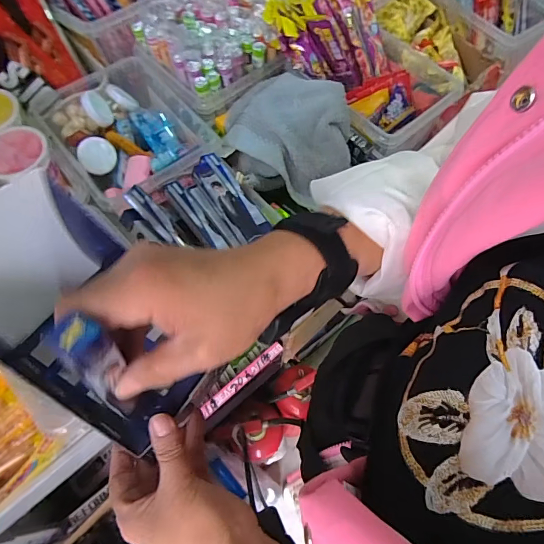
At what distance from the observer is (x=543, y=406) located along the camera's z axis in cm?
16.1

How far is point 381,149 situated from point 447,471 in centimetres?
42.0

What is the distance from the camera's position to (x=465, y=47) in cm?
63.9

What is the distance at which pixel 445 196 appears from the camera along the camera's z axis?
20.8 centimetres

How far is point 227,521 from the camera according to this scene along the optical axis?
0.260 meters

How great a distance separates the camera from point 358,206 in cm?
25.2

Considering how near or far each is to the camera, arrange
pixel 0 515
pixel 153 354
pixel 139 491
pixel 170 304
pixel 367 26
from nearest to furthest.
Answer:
pixel 170 304, pixel 153 354, pixel 139 491, pixel 0 515, pixel 367 26

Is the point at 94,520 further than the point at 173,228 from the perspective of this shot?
Yes

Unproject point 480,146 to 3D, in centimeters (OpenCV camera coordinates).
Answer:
(10.2, -6.1, 19.2)

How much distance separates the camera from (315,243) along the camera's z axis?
0.796 ft

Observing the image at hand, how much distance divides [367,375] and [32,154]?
42.1 cm

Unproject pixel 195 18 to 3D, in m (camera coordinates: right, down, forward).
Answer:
(-0.100, -0.338, 0.558)

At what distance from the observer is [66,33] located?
593 mm

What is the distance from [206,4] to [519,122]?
521mm

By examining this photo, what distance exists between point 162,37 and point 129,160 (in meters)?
0.165

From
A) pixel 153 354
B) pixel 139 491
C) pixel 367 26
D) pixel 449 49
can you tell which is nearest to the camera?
pixel 153 354

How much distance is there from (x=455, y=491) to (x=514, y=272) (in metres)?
0.110

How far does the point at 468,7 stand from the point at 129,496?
775 millimetres

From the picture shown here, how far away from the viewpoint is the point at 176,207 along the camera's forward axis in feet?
1.509

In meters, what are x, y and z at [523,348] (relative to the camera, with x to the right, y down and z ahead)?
(0.113, 0.035, 0.171)

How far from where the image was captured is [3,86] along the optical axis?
0.511 metres

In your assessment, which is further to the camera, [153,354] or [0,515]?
[0,515]

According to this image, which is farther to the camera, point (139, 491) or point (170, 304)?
point (139, 491)
